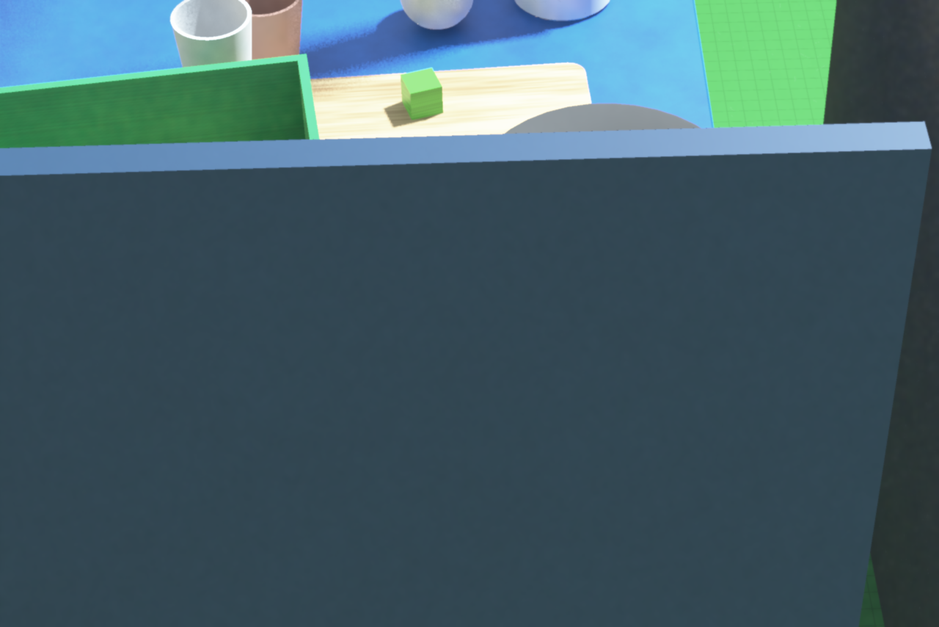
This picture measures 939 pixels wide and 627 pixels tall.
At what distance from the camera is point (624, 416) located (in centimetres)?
111.1

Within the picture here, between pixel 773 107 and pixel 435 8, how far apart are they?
4.225 feet

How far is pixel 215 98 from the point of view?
171.9cm

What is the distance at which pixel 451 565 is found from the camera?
118.9 centimetres

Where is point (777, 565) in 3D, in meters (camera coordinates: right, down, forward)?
(0.169, 0.138, 1.193)

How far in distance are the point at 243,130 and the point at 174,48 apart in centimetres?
21.7

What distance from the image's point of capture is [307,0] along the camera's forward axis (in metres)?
1.974

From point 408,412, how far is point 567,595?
169mm

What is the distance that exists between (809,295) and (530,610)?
0.271 metres

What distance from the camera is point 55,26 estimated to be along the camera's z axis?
6.412ft

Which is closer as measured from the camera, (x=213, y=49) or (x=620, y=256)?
(x=620, y=256)

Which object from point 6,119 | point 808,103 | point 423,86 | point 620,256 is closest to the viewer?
point 620,256

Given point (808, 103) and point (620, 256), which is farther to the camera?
point (808, 103)

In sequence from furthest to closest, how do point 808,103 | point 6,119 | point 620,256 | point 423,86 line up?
1. point 808,103
2. point 423,86
3. point 6,119
4. point 620,256

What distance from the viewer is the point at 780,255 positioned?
40.82 inches

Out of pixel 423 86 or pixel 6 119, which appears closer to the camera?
pixel 6 119

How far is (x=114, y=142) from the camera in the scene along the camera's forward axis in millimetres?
1734

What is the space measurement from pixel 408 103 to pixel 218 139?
0.179 m

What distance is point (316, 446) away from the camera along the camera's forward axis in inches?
44.21

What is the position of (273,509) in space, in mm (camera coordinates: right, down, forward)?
(-104, 104, 1156)

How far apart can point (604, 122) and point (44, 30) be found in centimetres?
52.2

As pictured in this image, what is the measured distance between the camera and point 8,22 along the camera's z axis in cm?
196.1

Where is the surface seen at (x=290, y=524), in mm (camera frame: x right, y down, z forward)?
(-96, 113, 1164)
